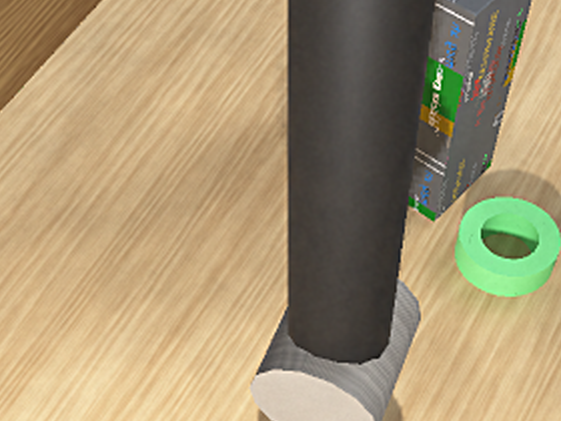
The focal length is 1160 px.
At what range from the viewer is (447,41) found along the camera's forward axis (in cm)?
58.1

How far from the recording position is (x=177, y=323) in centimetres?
63.6

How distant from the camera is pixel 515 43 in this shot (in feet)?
2.043

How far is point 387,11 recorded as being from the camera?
0.979 feet

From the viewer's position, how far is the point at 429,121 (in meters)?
0.628

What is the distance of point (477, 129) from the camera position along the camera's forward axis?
2.138 ft

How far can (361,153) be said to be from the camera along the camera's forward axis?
1.115ft

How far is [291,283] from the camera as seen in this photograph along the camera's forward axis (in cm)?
41.3

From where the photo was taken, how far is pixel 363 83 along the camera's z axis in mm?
317
